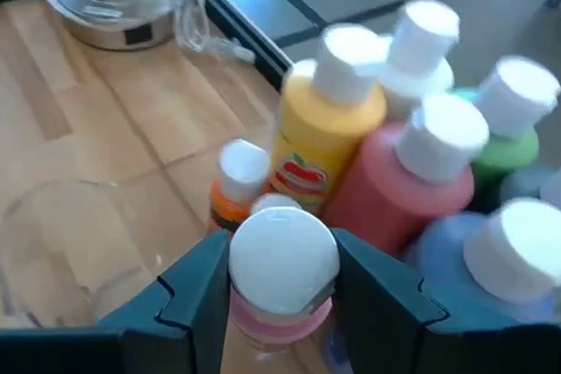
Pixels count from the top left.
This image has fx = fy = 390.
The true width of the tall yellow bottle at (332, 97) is 4 centimeters.
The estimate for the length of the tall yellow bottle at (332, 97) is 9 centimeters.
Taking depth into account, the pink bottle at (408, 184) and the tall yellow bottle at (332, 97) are 5 centimeters apart.
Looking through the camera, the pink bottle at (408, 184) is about 16 centimeters away.
